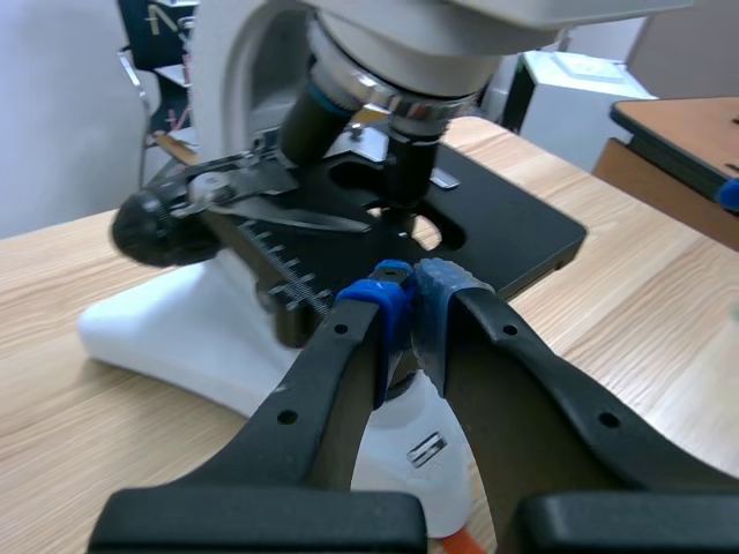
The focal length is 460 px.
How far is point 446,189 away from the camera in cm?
22.3

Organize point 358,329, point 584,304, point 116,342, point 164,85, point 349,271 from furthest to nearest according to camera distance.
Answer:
1. point 164,85
2. point 584,304
3. point 116,342
4. point 349,271
5. point 358,329

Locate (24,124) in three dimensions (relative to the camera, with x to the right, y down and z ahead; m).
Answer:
(-0.870, -0.403, 1.121)

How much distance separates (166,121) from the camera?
1.193 metres

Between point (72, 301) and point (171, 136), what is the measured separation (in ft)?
2.983

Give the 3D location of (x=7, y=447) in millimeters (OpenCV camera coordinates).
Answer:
(-235, 104, 288)

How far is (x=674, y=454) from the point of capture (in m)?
0.061

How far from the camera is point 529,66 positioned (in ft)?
5.855

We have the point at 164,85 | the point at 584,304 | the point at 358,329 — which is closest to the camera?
the point at 358,329

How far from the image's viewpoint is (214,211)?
7.40 inches

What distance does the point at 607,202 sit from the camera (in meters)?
0.615

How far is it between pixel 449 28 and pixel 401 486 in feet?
0.725

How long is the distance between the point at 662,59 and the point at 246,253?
8.234 feet

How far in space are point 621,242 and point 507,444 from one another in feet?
1.774

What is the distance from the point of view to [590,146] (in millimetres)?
1749

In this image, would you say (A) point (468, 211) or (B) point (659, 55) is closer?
(A) point (468, 211)

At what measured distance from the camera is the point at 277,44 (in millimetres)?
218

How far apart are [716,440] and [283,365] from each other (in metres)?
0.343

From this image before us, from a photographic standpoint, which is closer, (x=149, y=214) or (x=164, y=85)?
(x=149, y=214)

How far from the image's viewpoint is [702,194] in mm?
763

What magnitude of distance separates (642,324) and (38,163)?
1408 millimetres

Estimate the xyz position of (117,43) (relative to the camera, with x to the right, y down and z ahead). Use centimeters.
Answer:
(-67.7, -64.0, 118.6)
